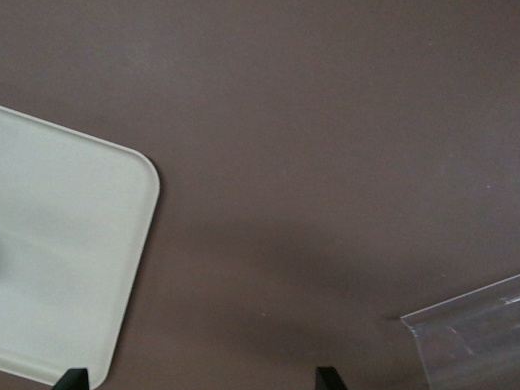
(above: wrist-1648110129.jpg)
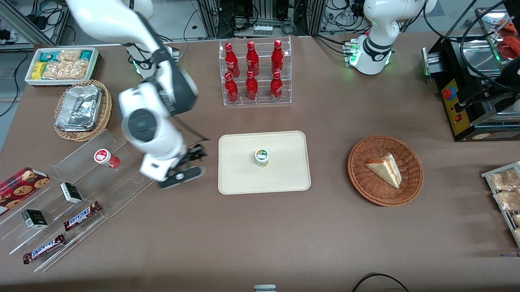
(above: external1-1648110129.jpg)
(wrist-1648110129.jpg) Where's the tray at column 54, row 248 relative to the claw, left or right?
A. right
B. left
B
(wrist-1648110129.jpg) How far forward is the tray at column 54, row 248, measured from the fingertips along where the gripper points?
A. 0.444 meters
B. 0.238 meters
B
